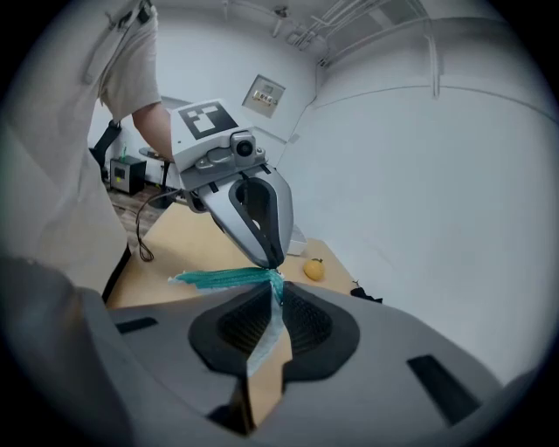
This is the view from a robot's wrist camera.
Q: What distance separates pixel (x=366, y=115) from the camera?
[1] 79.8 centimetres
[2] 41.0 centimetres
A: 1
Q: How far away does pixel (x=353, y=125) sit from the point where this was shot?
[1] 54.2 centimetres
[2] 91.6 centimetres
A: 2
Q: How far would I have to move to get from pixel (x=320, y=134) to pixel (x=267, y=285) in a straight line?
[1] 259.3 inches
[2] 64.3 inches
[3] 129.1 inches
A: 2
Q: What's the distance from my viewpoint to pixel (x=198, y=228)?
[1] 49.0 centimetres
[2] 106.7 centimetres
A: 1
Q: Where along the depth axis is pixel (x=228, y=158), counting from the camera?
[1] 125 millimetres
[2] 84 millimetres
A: 1
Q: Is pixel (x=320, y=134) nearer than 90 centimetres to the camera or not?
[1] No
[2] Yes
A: 1
